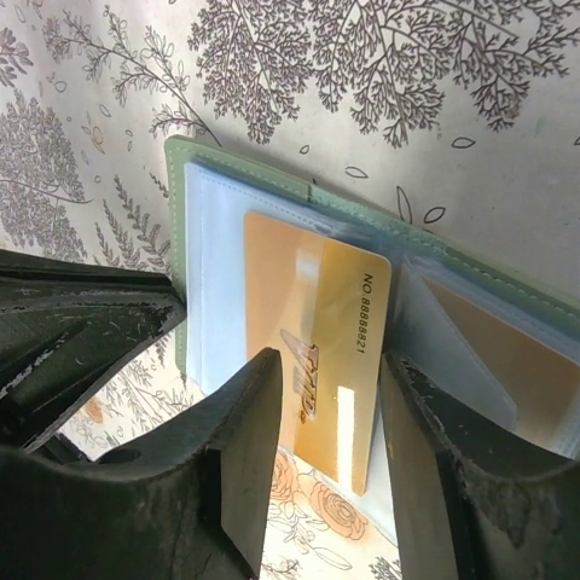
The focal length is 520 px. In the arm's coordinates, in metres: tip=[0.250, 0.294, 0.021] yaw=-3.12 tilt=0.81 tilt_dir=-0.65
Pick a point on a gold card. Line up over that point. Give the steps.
Gold card: pixel (315, 278)
Where the gripper would land: (344, 351)
Offset right in the picture ≈ -0.011 m
Offset up in the picture ≈ 0.020 m
Picture right, in the arm's axes = (cos(yaw), sin(yaw)) = (cos(-3.12), sin(-3.12)) = (-1.000, -0.022)
Picture up, in the arm's axes = (-sin(yaw), cos(yaw)) = (0.022, -1.000)
Move = offset right × picture right + offset up × picture up = -0.011 × (-1.000, -0.022) + 0.020 × (0.022, -1.000) = (0.011, -0.020) m
New position = tip + move = (0.250, 0.294) + (0.011, -0.020) = (0.261, 0.274) m
Length of the move = √(0.011² + (-0.020)²) = 0.023 m
Lined up before moving (within 0.02 m)? 0.023 ≥ 0.02, so no
